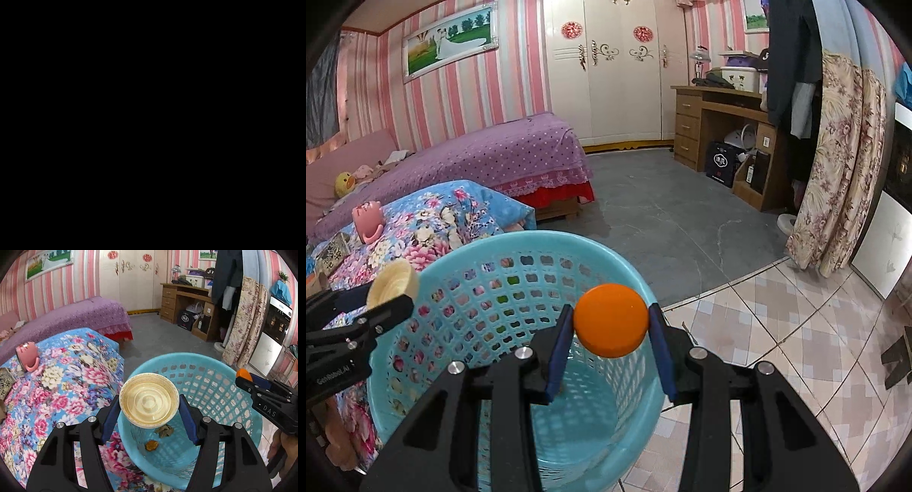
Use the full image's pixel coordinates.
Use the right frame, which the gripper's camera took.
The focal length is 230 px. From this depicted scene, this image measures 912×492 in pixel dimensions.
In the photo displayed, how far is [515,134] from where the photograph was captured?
94.5 centimetres

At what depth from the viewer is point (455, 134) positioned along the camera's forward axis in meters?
2.179

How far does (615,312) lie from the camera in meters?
0.114

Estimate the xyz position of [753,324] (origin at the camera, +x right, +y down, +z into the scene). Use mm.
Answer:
(483, 257, 647)

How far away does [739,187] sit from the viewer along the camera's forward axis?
1.386 meters

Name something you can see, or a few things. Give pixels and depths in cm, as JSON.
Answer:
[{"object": "matt orange cap", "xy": [612, 319], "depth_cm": 11.2}]

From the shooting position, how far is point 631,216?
1.239 meters

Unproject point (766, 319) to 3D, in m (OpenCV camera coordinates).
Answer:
(0.545, 0.247, 0.653)

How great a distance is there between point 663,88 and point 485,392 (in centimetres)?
279.9

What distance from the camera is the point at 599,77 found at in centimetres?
188.1

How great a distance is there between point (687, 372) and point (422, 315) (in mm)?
245

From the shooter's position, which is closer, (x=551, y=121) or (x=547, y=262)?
(x=547, y=262)

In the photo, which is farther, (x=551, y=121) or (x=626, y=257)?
(x=551, y=121)

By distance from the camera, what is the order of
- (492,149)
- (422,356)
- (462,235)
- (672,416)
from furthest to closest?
1. (492,149)
2. (672,416)
3. (462,235)
4. (422,356)

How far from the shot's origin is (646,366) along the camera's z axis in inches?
5.43

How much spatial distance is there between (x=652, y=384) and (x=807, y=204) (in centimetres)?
96.1

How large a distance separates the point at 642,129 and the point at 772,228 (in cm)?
181.7

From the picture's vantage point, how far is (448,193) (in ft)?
1.206
